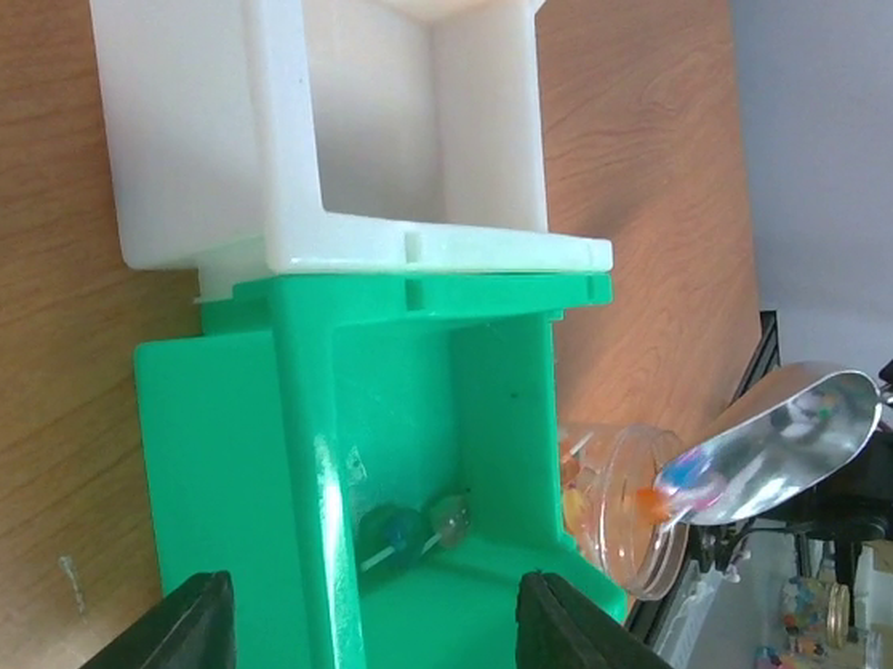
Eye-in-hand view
how much left or right till im lined up with the shiny metal scoop
I need it in inches. Just the number. Positive means right.
=> +8.1
At what distance from the camera does the white bin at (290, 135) appear in inches? Just the number.
=> 4.2
Calculate the gripper-frame translation, excluding approach, that aligns the gripper with the white bin. I need it in inches. Just the number. Positive means right and up.
=> (-0.6, +2.6)
Figure out whether the jar at (607, 463) lies left or right of the hand.
=> right
